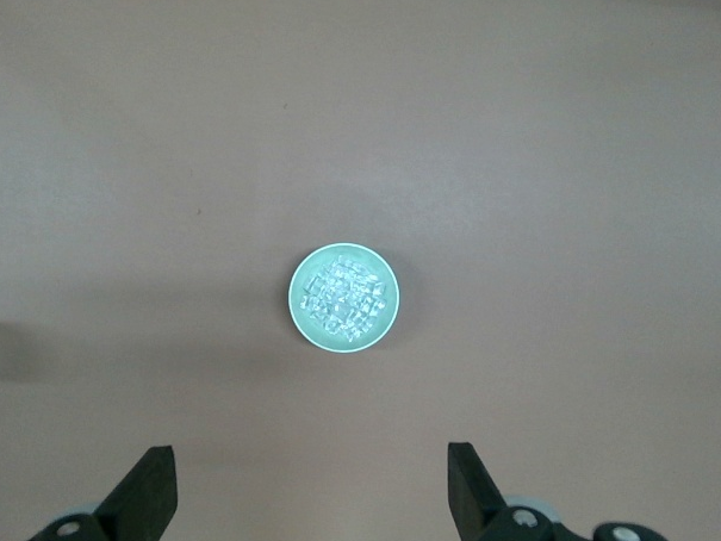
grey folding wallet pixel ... Not in view
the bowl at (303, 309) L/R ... left
